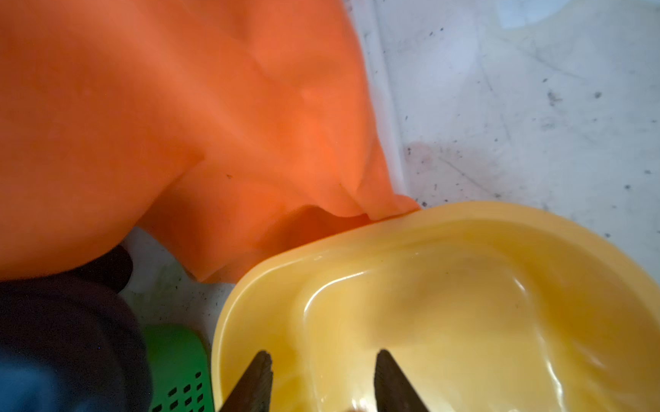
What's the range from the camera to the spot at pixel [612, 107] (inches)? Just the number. 5.1
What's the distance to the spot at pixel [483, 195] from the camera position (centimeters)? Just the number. 14.4
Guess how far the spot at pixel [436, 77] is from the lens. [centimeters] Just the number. 16.1
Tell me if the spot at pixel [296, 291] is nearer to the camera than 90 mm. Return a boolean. False
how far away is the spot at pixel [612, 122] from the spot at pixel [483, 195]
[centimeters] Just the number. 6.2
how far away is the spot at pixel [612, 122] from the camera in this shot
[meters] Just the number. 0.128
